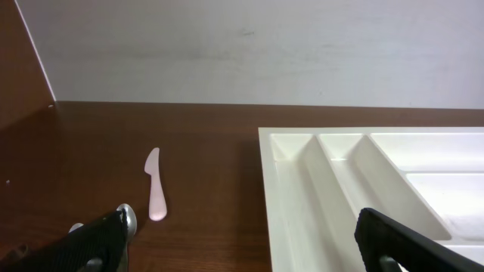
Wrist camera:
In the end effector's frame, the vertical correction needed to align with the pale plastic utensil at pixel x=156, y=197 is 14.6 cm down.
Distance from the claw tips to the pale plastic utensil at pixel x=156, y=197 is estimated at 26.5 cm.
